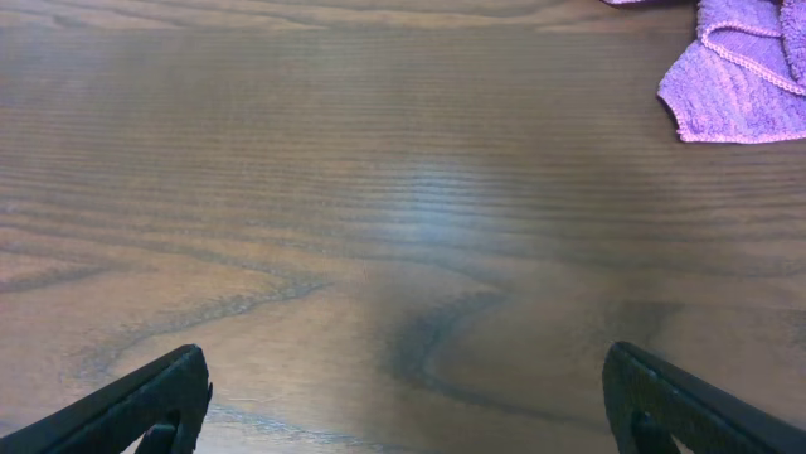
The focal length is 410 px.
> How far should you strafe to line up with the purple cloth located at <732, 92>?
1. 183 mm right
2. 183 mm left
1.
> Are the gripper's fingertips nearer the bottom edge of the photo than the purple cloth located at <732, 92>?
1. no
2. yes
2.
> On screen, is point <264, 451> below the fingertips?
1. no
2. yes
2.
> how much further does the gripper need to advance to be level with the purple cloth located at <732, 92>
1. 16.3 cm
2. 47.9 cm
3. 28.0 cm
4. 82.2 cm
1.
